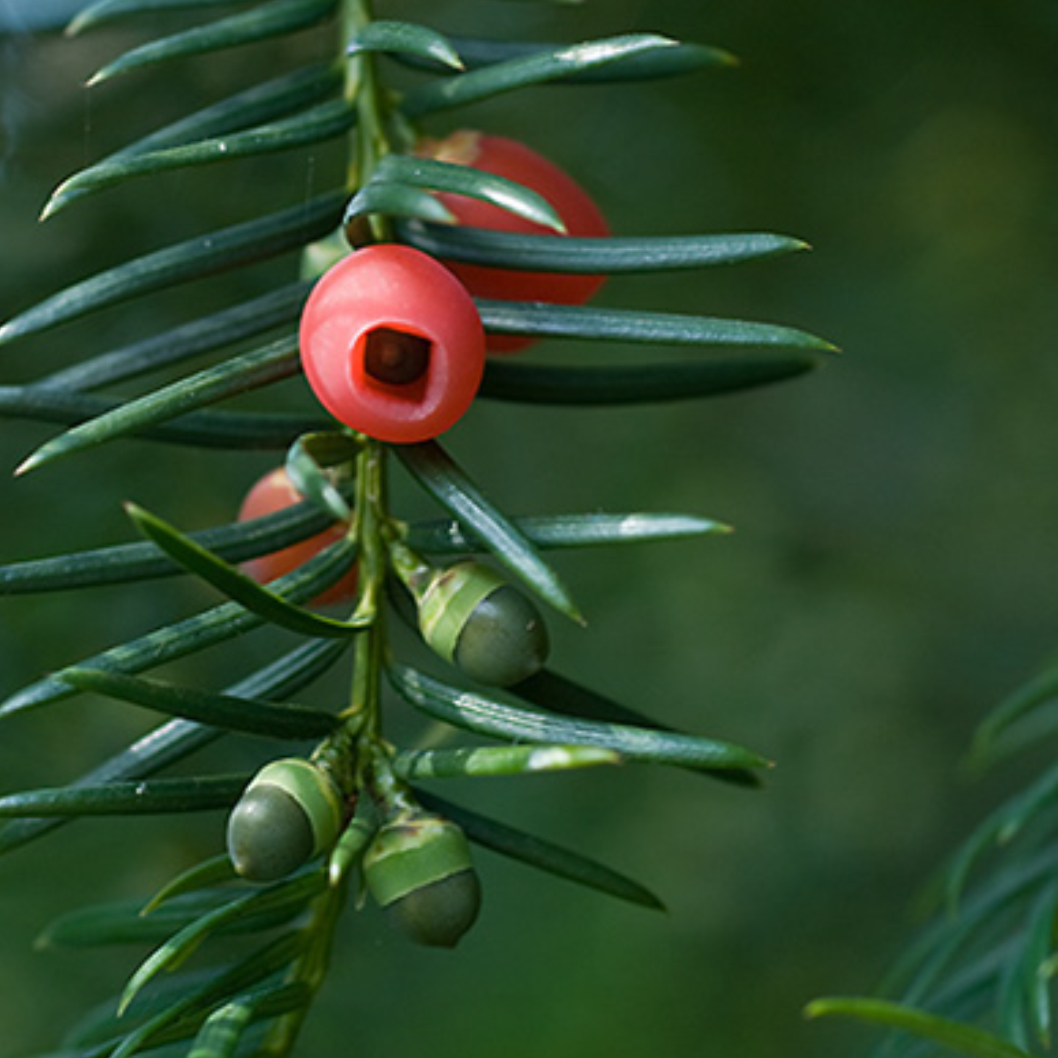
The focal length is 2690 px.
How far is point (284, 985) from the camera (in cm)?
12.7
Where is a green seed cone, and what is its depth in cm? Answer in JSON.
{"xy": [484, 625], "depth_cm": 12.4}
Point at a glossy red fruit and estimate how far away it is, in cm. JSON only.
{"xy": [511, 222], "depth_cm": 14.2}
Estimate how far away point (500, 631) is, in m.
0.12
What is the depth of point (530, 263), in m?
0.13
